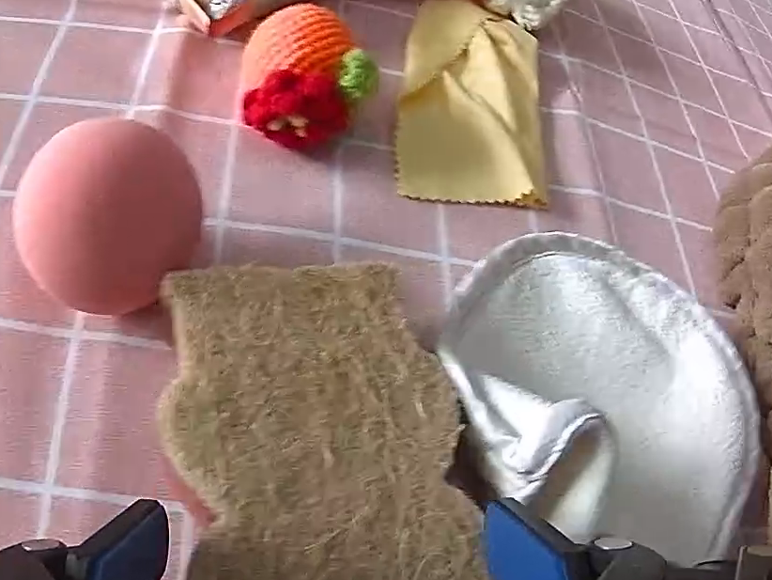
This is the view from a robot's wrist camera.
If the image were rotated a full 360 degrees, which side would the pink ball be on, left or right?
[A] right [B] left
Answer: [B] left
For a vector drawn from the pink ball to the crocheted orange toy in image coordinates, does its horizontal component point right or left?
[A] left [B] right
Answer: [B] right
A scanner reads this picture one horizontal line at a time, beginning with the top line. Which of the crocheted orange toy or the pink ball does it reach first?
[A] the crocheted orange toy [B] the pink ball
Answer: [A] the crocheted orange toy
